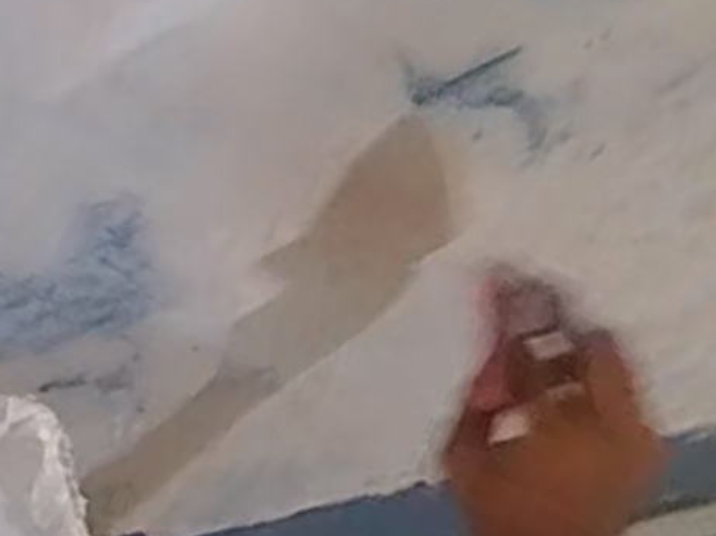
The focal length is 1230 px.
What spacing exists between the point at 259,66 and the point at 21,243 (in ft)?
0.468

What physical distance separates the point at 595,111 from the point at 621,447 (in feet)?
0.518

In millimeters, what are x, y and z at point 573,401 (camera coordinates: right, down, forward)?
(88, 56, 518)

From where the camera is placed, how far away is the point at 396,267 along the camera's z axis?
66.2cm

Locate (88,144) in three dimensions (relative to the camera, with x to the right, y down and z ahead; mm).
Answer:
(-105, -48, 473)

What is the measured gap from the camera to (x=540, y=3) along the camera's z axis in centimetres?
48.6

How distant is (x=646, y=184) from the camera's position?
66.9cm

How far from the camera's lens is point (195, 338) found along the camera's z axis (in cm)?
67.5

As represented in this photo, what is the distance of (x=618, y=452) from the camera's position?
0.515 meters

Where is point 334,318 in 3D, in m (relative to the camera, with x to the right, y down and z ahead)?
(-0.014, 0.030, 0.711)

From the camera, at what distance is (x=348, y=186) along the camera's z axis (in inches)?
22.46

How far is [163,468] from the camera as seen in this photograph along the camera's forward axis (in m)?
0.884

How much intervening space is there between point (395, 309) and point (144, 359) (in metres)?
0.149

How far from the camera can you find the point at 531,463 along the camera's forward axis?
1.722ft

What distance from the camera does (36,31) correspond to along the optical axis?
1.313 ft
